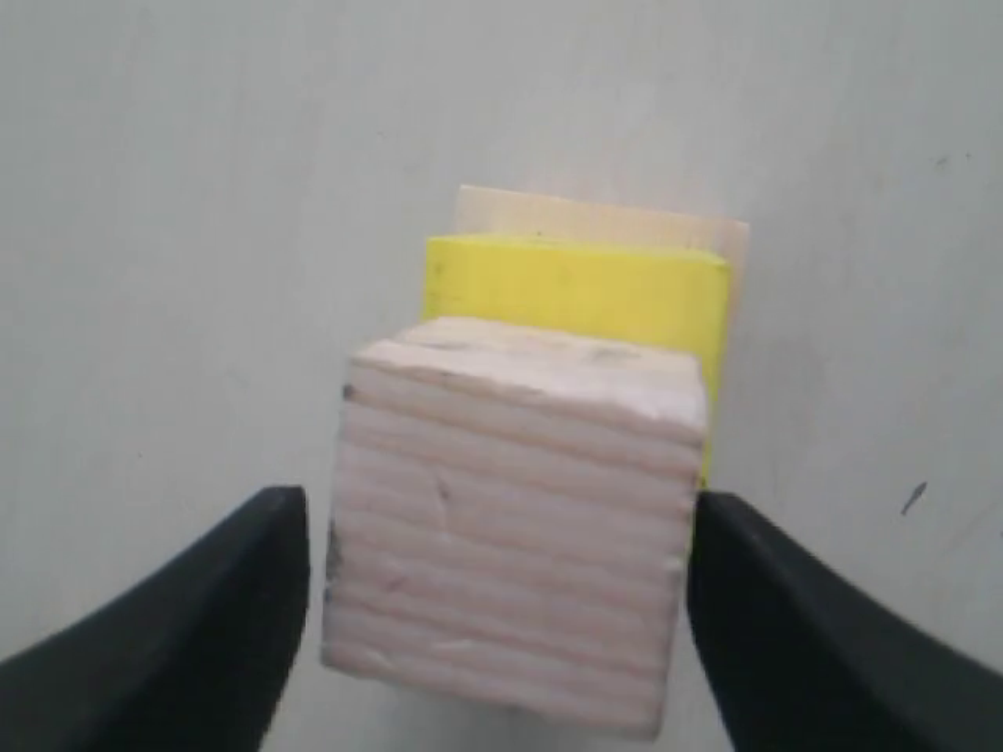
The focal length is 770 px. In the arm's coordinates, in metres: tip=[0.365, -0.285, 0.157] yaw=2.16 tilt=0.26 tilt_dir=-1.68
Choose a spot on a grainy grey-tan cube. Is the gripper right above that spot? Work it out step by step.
Grainy grey-tan cube: pixel (511, 535)
Spot straight below the gripper: (509, 546)
Gap right in the image: about 0.004 m
Gap up in the image: about 0.009 m
Image right, in the arm's axes = (cos(yaw), sin(yaw)) = (cos(2.16), sin(2.16)) = (-0.556, 0.831)
Image up, in the arm's axes = (-sin(yaw), cos(yaw)) = (-0.831, -0.556)
Move = gap right * image right + gap up * image up = 0.004 * (-0.556, 0.831) + 0.009 * (-0.831, -0.556) = (-0.010, -0.002) m
Target = tip + move = (0.365, -0.285) + (-0.010, -0.002) = (0.355, -0.287) m
Distance to move = sqrt((-0.010)^2 + (-0.002)^2) = 0.010 m
Lined up (within 0.02 m)? 0.010 < 0.02, so yes
